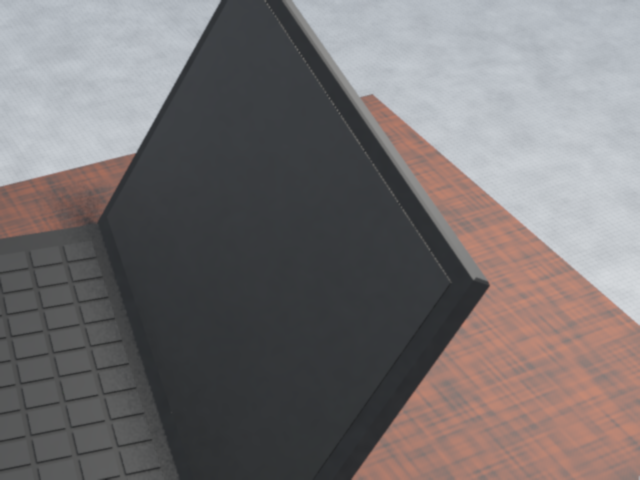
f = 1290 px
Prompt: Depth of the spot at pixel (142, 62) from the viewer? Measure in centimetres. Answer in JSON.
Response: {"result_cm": 222.8}

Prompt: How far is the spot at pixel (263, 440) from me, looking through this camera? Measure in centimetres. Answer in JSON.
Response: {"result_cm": 54.2}

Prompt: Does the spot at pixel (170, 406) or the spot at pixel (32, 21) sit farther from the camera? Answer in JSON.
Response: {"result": "spot at pixel (32, 21)"}

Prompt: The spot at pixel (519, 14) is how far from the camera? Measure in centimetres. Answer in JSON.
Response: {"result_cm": 242.4}

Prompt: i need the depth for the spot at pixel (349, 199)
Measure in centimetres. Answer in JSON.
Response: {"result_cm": 53.9}

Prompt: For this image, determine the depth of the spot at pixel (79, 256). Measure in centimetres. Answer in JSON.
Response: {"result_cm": 72.9}

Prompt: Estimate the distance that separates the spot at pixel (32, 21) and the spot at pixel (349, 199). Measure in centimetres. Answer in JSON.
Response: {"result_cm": 192.2}

